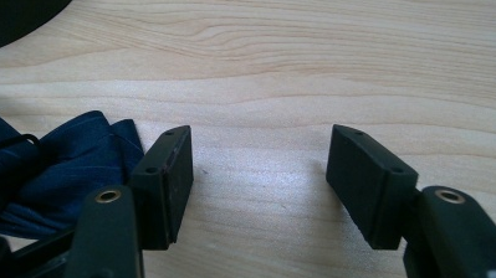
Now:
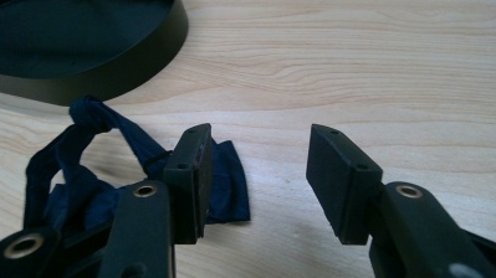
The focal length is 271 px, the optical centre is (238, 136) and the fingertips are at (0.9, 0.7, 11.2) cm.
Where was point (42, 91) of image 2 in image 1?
out of view
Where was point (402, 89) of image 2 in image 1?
[343, 58]
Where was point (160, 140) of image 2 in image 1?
[32, 120]
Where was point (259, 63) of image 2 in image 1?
[177, 21]
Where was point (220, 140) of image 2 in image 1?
[117, 119]
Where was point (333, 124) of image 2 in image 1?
[266, 98]
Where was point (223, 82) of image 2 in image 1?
[128, 43]
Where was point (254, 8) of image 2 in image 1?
out of view
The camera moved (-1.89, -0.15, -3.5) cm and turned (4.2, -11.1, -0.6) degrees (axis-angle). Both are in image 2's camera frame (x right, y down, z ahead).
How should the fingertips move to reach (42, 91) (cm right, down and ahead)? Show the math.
Match in image 1: out of view, so can't triangulate
Estimated depth ≈ 19.6 cm
Right of the camera = (x - centre x) * depth / focal length = (42 - 238) * 19.6 / 271 = -14.2 cm
Down from the camera = (y - centre y) * depth / focal length = (91 - 136) * 19.6 / 271 = -3.3 cm
Offset = (right, down, depth) - fingertips = (-14.2, -3.3, 19.6) - (0.9, 0.7, 11.2) = (-15.1, -4.0, 8.4) cm
Between the fingers? no
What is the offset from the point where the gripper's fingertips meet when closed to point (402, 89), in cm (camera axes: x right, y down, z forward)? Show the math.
Match in image 1: (343, 58)
Lens distortion: small
Without the rotation = (343, 58) rotated by (-4.2, 11.1, 0.6) degrees = (407, 74)
Shift in y = 74 - 89 = -15 px
Pixels from centre = 74 - 136 = -62 px
Depth = (focal length * move down - pixels from centre * move ahead) / shift = (271 * (-0.15) - (-62) * (-3.5)) / (-15) = (-40.65 - 217) / (-15) = -257.65 / (-15) = 17.2 cm
Right of the camera = (x - centre x) * depth / focal length = (402 - 238) * 17.2 / 271 = 10.4 cm
Down from the camera = (y - centre y) * depth / focal length = (89 - 136) * 17.2 / 271 = -3.0 cm
Offset = (right, down, depth) - fingertips = (10.4, -3.0, 17.2) - (0.9, 0.7, 11.2) = (9.5, -3.7, 6.0) cm
Between the fingers? no
